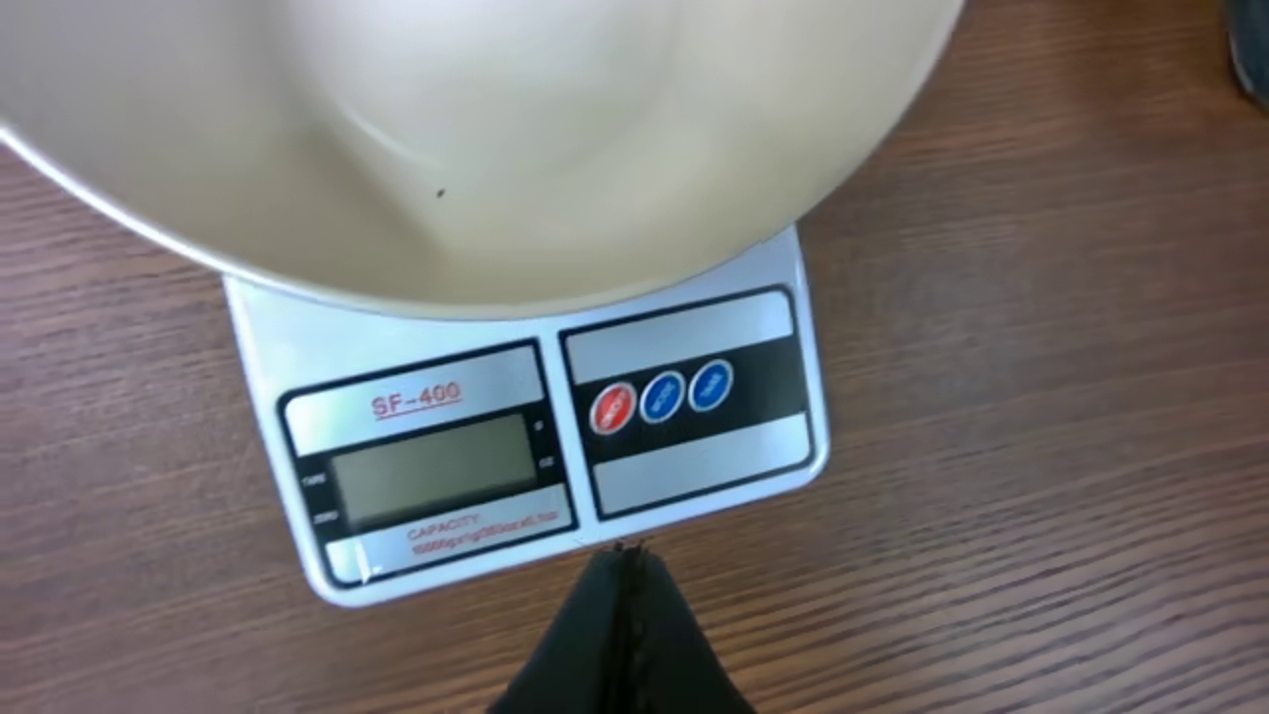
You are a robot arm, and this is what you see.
**Question:** From the scale at pixel (486, 445), how far is the display at pixel (411, 475)?
(1) 3.3 inches
(2) 0.8 inches
(3) 1.7 inches
(4) 0.4 inches
**Answer:** 2

**Question:** For a 1.8 inches opening, is the display at pixel (411, 475) narrow enough?
(1) Yes
(2) No
**Answer:** 1

**Question:** I'm curious how long the display at pixel (411, 475) is.
(1) 8.4 inches
(2) 0.9 inches
(3) 2.0 inches
(4) 4.0 inches
**Answer:** 3

**Question:** Estimate the camera's range to the blue button at pixel (710, 383).
(1) 4.7 inches
(2) 11.2 inches
(3) 7.2 inches
**Answer:** 3

